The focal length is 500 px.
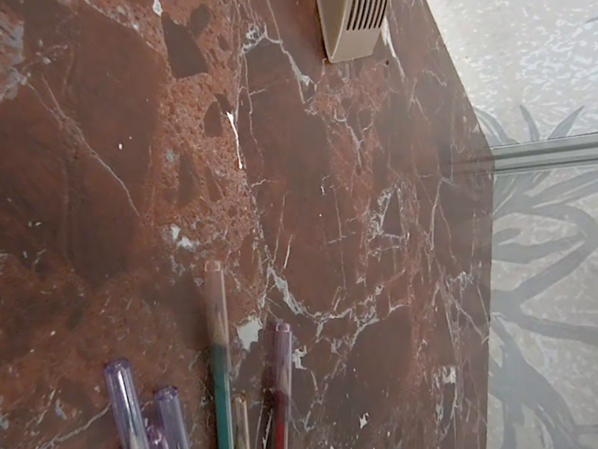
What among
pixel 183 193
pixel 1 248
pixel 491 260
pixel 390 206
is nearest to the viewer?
pixel 1 248

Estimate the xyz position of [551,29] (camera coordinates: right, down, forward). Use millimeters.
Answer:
(276, -208, 645)

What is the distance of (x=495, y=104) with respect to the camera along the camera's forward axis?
0.783 m

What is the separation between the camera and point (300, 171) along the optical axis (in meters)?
0.303

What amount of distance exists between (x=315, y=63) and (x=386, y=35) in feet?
0.461

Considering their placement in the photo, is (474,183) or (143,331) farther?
(474,183)

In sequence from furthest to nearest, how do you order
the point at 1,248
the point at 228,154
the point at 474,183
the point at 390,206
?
1. the point at 474,183
2. the point at 390,206
3. the point at 228,154
4. the point at 1,248

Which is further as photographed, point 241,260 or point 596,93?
point 596,93

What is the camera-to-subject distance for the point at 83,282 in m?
0.163

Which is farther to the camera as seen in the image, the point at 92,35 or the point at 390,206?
the point at 390,206

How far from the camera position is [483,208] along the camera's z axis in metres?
0.746

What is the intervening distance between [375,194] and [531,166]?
0.545m

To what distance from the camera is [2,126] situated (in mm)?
139

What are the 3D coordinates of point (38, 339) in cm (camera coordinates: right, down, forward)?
(-8.4, 3.5, 14.6)

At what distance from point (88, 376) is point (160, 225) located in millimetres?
63

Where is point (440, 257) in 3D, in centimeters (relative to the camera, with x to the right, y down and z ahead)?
(13.7, 3.3, 55.2)

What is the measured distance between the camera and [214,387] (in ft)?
0.717

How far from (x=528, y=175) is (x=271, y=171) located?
69.8 centimetres

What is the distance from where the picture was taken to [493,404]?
2.550 ft

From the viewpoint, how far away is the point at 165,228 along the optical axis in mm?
200

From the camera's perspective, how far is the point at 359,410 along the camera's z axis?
14.23 inches

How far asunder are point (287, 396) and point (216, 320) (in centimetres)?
6.8

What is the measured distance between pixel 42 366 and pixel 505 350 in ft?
2.496
